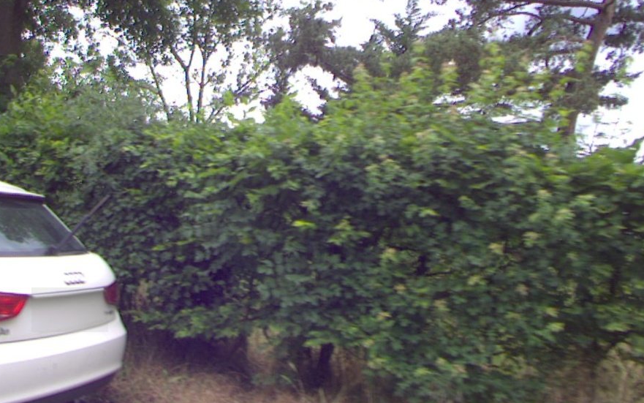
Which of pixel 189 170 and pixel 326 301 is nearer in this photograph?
pixel 326 301

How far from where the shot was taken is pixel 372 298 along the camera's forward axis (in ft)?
13.7

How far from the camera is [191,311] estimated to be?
4.57 metres

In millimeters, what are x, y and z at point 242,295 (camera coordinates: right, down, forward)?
(-518, 579, 4607)

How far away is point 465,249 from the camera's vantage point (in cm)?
406

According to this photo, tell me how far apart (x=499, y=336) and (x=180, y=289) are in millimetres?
2115

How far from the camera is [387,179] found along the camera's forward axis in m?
4.14

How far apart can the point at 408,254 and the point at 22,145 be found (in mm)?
3047

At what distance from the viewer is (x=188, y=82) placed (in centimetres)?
1776

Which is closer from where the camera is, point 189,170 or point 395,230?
point 395,230

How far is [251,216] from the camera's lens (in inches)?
181

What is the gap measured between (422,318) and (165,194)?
196cm

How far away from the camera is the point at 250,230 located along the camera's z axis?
14.5 ft

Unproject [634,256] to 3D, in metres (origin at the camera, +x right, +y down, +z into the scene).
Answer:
(1.52, 0.26, 3.75)

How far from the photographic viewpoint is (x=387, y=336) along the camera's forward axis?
4.07m

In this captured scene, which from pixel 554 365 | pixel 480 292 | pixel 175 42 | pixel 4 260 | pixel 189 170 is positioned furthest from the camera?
pixel 175 42

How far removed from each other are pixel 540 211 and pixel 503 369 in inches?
81.0

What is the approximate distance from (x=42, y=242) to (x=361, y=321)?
194cm

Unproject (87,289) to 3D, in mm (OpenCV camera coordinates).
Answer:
(-1306, 474, 3887)

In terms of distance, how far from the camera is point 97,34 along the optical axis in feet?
50.5

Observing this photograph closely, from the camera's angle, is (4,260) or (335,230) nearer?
(4,260)

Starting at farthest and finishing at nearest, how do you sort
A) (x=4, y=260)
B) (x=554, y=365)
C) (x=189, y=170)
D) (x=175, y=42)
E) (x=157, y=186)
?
(x=175, y=42) → (x=157, y=186) → (x=189, y=170) → (x=554, y=365) → (x=4, y=260)

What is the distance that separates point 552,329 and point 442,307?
547mm
